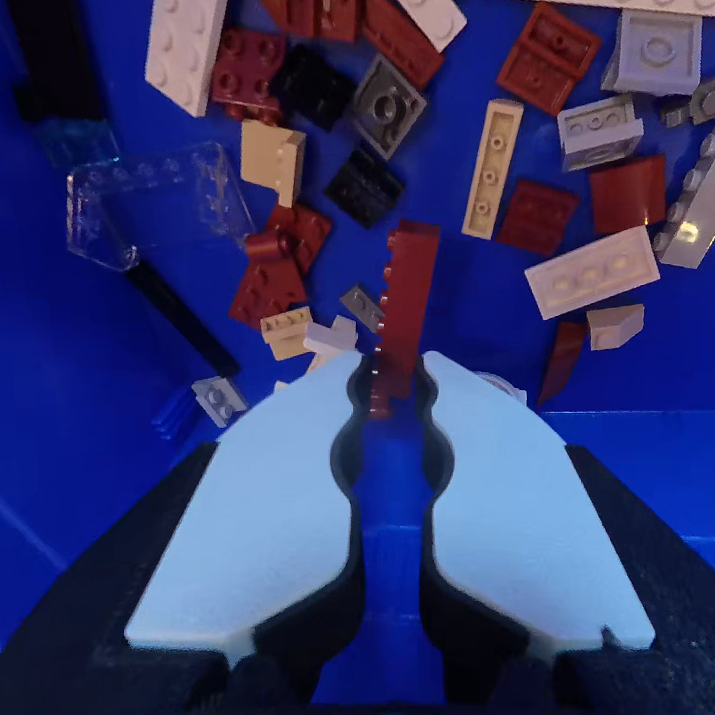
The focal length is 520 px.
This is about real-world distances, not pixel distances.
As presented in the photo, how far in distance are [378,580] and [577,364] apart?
9.3 cm

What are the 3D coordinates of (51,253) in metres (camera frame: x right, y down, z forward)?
(-0.082, -0.027, 0.150)

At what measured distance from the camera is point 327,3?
11.5 cm

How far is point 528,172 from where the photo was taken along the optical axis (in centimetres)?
13.3

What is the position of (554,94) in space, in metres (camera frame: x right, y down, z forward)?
(0.045, -0.059, 0.119)

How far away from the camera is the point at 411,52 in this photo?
12.0 centimetres

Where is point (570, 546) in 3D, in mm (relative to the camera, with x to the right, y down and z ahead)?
(31, 28, 71)

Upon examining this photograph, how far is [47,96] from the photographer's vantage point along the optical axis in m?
0.141

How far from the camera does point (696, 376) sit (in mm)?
159

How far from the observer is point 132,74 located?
0.454 ft

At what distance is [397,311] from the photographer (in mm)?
134

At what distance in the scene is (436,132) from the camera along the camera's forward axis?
132 mm

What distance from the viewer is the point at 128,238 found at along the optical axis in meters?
0.166
